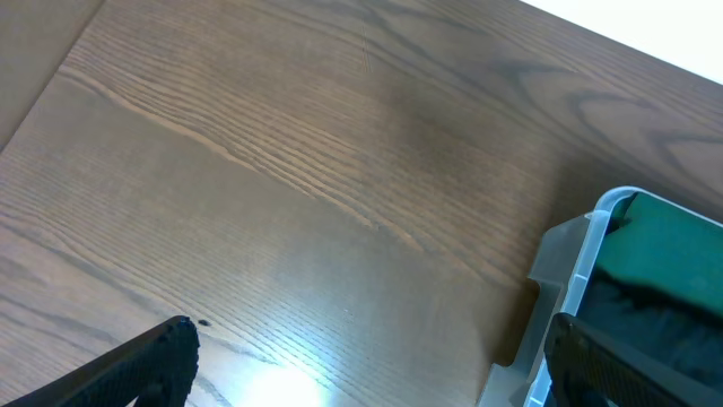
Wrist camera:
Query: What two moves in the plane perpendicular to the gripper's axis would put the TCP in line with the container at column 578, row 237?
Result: 18.7 centimetres to the right; 9.3 centimetres down
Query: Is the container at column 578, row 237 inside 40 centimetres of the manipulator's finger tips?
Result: yes
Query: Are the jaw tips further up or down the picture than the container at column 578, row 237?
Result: down
